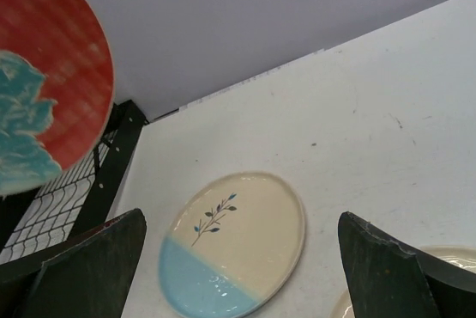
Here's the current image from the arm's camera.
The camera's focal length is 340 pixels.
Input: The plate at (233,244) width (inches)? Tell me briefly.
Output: The plate at (233,244): about 8.0 inches.
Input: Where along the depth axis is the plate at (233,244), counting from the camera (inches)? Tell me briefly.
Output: 16.5 inches, roughly.
